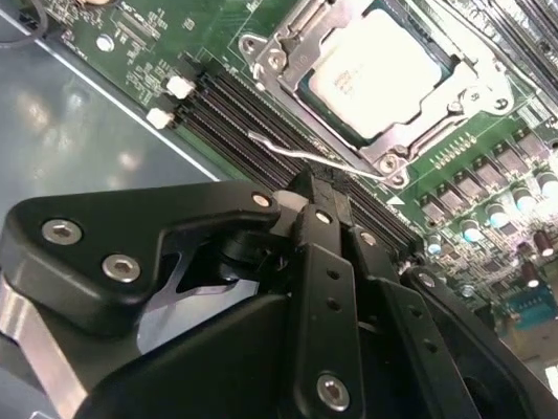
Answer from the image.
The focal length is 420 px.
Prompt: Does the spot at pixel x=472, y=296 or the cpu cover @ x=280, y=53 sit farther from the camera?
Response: The spot at pixel x=472, y=296.

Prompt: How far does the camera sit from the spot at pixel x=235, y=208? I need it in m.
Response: 0.102 m.

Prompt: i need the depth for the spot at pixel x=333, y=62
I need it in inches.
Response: 6.6 in.

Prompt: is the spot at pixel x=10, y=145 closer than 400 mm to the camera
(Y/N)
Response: Y.

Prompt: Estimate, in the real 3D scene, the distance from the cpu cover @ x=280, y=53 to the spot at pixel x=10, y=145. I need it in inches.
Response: 6.1 in.

